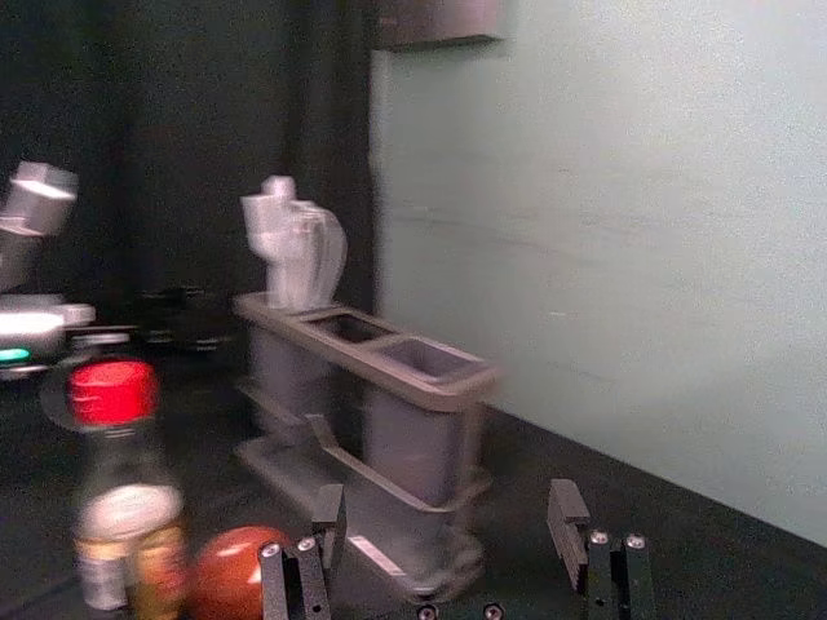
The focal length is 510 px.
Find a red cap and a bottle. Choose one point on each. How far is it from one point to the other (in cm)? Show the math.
Red cap: at (113, 393), depth ≈ 24.8 cm
Bottle: at (131, 500), depth ≈ 27.0 cm
Offset in the image plane ≈ 6.1 cm
Depth offset = 27.0 − 24.8 = 2.2 cm
Total distance = √(offset in the image plane² + depth offset²) = √(6.1² + 2.2²) = 6.5 cm
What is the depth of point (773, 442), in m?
0.69
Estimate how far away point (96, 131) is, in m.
0.78
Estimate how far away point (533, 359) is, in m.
0.92
